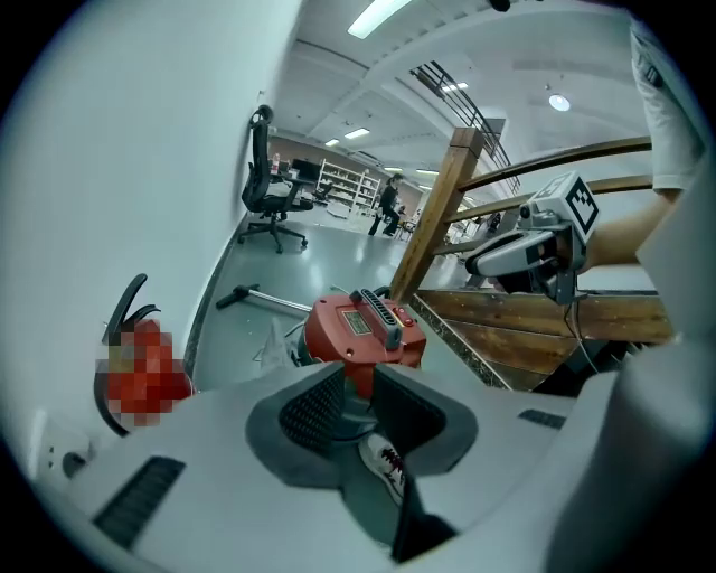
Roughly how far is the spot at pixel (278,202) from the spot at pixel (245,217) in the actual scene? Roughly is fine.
1.0 m.
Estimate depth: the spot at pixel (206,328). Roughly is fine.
0.6 m.
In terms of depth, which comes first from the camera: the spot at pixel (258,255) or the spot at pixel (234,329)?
The spot at pixel (234,329).
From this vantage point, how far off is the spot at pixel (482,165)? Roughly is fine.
3.1 m.
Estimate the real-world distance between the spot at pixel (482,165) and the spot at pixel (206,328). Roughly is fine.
5.5 m.
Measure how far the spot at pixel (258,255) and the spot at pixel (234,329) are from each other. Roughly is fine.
0.8 m.
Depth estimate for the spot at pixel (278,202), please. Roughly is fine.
1.2 m.
